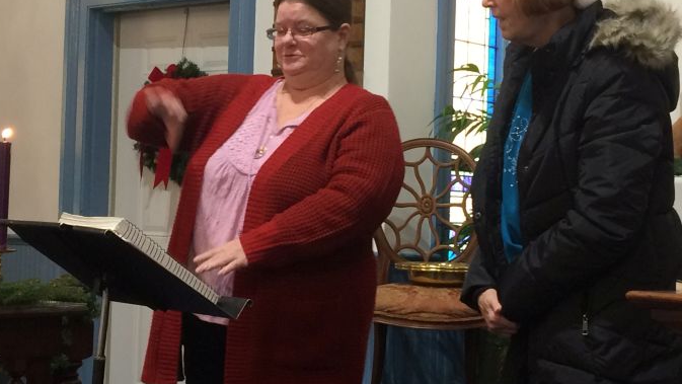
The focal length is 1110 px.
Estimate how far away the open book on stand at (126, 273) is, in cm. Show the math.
Opposite edges: (3, 222), (249, 305)
Real span ~ 42.4 cm
Apparent span = sqrt((249 - 3)**2 + (305 - 222)**2) = 260 px
Distance from the camera = focal length * real span / apparent span = 1110 * 42.4 / 260 = 181.0 cm
